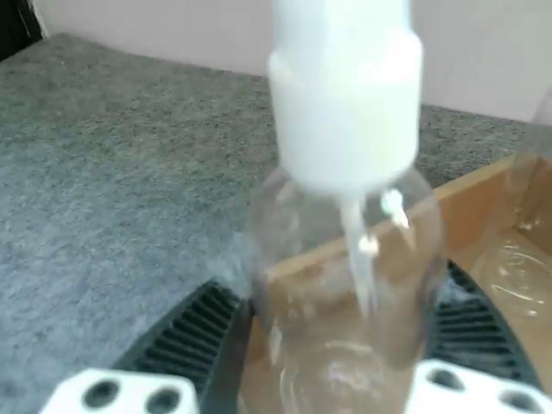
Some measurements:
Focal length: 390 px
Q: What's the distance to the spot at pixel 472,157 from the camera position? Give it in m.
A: Approximately 0.226 meters.
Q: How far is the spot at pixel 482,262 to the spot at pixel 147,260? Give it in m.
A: That's roughly 0.151 meters.
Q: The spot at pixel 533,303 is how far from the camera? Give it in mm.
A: Roughly 157 millimeters.
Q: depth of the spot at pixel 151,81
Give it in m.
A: The camera is 0.311 meters from the spot at pixel 151,81.
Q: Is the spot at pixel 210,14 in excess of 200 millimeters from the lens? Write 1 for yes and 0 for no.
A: 1
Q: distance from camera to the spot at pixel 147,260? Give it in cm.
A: Maybe 18.4 centimeters.
